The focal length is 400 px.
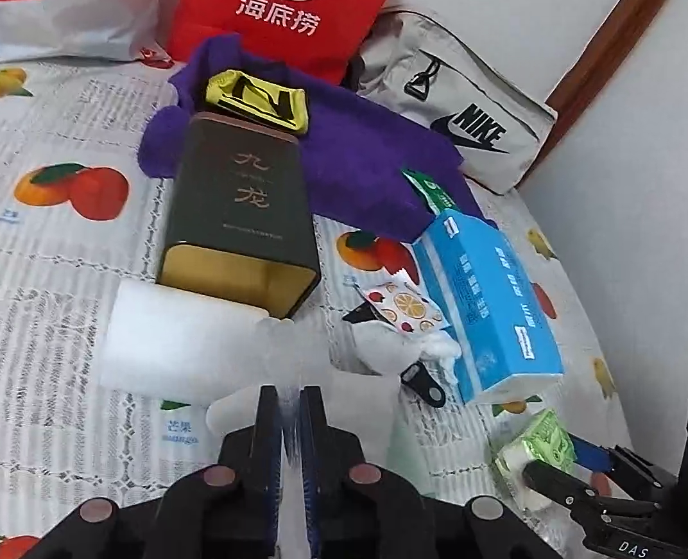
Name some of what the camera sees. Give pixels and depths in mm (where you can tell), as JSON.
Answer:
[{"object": "white foam block", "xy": [178, 344], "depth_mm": 165}, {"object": "thin white drawstring bag", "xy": [302, 556]}, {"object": "dark tea tin", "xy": [238, 210], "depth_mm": 190}]

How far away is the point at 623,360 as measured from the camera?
0.579 meters

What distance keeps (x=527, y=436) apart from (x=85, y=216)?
320 millimetres

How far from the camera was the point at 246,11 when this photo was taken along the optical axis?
36.2 cm

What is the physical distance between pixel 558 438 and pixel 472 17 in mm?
631

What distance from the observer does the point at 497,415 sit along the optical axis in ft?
0.962

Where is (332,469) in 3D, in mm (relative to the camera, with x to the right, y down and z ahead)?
(-2, 42, 80)

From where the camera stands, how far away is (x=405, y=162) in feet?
1.565

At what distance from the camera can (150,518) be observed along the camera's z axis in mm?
60

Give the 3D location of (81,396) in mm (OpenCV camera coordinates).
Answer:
(-123, 55, 151)

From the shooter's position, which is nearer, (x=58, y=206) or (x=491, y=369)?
(x=58, y=206)

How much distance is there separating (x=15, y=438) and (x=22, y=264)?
0.101 metres

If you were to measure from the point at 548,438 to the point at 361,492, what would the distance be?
219mm

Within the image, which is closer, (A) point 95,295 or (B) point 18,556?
(B) point 18,556

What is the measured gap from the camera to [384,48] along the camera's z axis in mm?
466

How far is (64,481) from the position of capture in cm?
12.4

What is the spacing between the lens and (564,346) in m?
0.431
